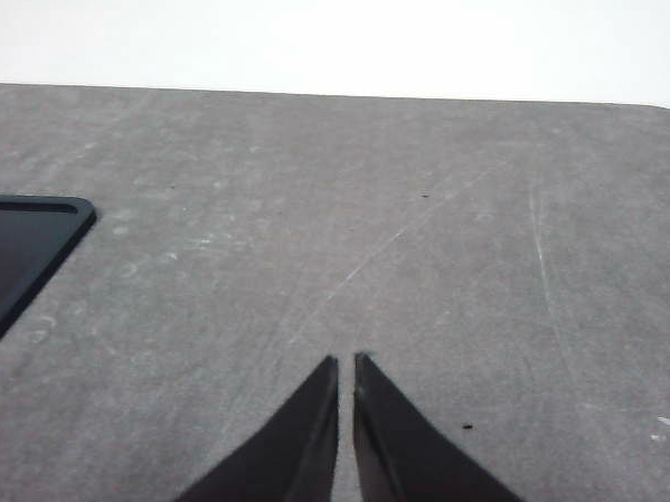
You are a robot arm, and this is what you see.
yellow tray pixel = not in view
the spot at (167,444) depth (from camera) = 241 mm
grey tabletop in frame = 1
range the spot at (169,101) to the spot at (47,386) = 476 mm
